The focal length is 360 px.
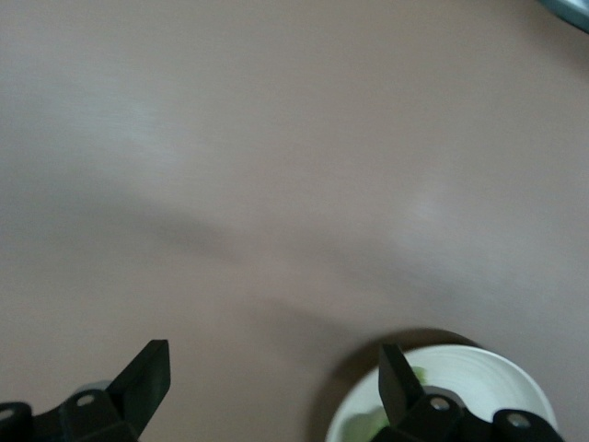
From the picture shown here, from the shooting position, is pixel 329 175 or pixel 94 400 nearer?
pixel 94 400

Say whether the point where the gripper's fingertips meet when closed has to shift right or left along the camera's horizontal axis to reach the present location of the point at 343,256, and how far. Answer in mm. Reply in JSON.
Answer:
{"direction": "right", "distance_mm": 49}

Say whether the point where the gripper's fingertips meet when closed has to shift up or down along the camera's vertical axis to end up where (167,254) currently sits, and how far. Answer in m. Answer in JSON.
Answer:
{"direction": "up", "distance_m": 0.038}

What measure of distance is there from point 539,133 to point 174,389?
1.248 feet

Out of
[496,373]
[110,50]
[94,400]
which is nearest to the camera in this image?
[94,400]

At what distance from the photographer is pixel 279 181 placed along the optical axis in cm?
29.0

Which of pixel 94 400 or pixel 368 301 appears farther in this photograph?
pixel 368 301

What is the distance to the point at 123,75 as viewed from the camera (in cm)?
27.4

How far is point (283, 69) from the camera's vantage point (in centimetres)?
28.2

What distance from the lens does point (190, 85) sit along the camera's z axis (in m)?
0.278

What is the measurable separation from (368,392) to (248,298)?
0.127 meters

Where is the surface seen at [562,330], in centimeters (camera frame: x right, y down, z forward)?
(24.1, 9.5, 32.1)

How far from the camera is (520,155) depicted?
0.303m

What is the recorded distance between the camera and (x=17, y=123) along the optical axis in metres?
0.271

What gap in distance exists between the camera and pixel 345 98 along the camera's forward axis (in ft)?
0.945

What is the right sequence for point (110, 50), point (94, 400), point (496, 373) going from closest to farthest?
point (94, 400) → point (110, 50) → point (496, 373)

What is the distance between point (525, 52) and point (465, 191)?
12.6 centimetres

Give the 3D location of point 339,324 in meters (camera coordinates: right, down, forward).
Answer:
(0.036, 0.085, 0.305)

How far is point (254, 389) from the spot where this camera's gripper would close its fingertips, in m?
0.163

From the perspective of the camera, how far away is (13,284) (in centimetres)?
28.2

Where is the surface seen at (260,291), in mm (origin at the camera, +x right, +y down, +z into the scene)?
(-30, 55, 297)

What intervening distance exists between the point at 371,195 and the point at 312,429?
0.691ft

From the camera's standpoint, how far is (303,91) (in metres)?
0.285

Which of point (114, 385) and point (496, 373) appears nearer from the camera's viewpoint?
point (114, 385)

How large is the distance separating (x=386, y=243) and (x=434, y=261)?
4.6 centimetres

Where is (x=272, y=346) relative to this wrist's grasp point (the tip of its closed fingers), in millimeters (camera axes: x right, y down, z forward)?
(-10, 41, 138)

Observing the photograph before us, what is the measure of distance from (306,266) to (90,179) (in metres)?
0.186
